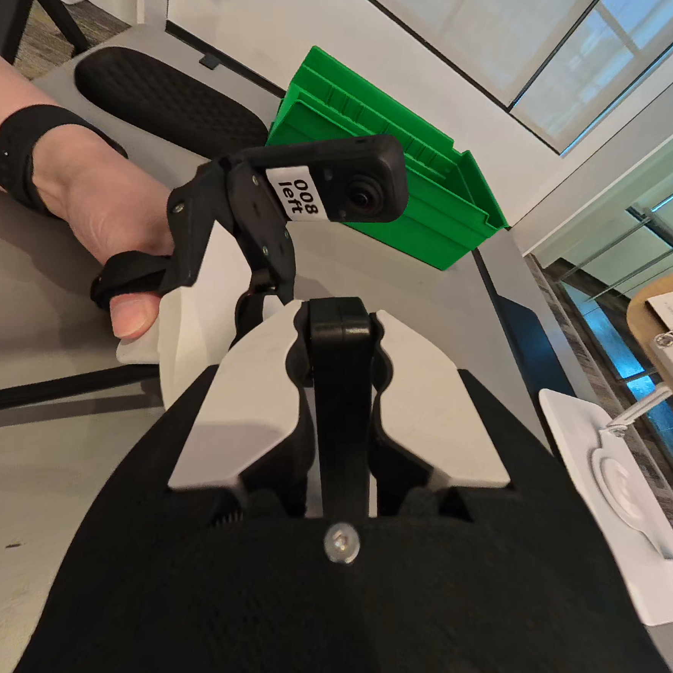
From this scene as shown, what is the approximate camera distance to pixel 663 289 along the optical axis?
302 mm

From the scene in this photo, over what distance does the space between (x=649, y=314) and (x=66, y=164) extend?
489 millimetres

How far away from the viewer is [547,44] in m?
2.094

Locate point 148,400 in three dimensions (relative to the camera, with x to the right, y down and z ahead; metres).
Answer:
(-0.112, 0.038, 0.189)

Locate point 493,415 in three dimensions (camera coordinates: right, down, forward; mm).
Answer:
(40, 20, 77)

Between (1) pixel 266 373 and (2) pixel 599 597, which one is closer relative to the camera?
(2) pixel 599 597

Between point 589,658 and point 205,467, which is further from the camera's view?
point 205,467

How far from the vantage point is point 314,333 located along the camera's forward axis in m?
0.116

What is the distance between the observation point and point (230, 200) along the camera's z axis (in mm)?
150

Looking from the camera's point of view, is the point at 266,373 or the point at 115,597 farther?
the point at 266,373

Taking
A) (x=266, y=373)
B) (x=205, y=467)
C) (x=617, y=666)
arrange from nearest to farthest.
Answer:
(x=617, y=666) < (x=205, y=467) < (x=266, y=373)

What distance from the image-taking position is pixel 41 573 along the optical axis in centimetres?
13.7

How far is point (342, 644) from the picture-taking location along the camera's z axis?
0.041m

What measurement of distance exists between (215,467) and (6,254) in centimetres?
23.1

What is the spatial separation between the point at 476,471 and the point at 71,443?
0.193 meters

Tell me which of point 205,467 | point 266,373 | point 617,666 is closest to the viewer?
point 617,666

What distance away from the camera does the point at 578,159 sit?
2.666 meters

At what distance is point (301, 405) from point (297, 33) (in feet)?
9.297

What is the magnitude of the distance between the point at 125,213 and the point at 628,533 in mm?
522

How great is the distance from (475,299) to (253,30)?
8.645 feet

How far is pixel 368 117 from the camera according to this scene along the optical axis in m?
0.452

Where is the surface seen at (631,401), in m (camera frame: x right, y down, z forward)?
(2.310, 0.505, 2.333)

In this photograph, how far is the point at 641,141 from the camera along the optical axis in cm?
229.3
